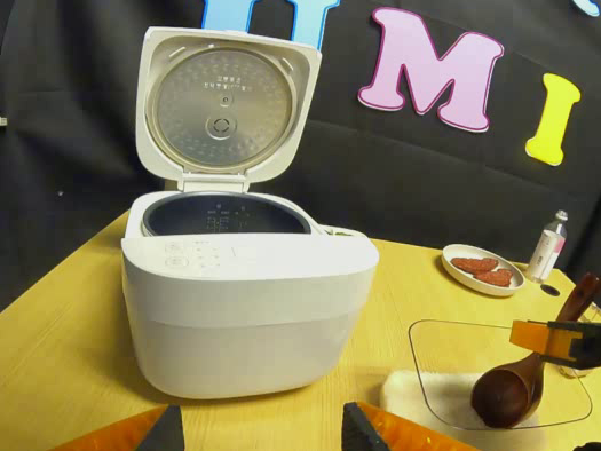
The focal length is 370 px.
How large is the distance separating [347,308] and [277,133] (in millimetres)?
330

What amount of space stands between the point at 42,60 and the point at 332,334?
967 mm

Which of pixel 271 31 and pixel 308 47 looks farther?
pixel 271 31

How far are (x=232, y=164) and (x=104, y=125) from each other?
1.635 feet

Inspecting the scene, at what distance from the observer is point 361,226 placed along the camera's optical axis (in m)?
0.932

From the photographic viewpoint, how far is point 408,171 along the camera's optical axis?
88.6 centimetres

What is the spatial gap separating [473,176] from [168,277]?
87.5 cm

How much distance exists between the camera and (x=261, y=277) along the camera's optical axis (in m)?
0.265

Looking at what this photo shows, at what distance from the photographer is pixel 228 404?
0.338 meters

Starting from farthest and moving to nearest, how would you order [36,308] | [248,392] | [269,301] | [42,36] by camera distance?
[42,36] → [36,308] → [248,392] → [269,301]

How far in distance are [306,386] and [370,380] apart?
0.084 m

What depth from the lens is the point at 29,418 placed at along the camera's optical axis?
24.0 cm

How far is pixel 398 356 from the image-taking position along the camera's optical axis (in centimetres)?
46.2

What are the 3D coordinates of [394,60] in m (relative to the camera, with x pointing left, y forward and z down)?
(-0.236, 0.784, -0.454)

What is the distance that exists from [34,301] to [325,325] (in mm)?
424

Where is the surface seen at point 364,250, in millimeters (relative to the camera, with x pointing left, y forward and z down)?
(-57, 321, 24)

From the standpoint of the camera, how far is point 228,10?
0.728m

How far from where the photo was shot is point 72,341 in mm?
370

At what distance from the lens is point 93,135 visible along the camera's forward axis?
792 mm

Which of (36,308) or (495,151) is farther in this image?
(495,151)

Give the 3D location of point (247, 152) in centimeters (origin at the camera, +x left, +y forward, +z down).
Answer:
(7.7, 53.5, -12.5)

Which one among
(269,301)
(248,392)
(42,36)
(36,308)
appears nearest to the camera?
(269,301)
